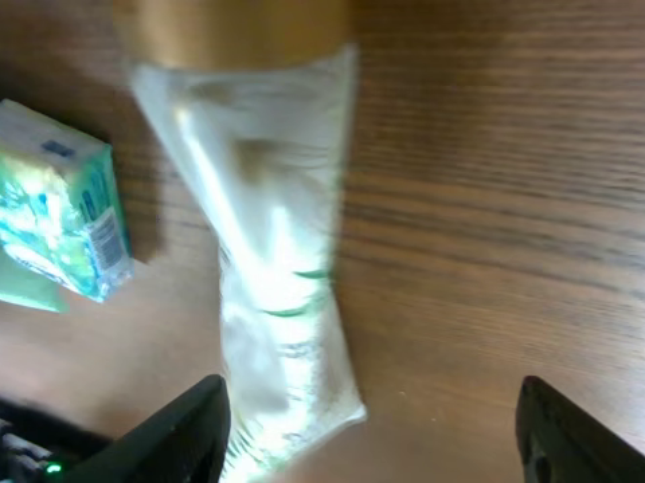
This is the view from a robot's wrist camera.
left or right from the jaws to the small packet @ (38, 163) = left
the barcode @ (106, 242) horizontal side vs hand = left
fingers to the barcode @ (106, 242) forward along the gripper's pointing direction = 9.5 centimeters
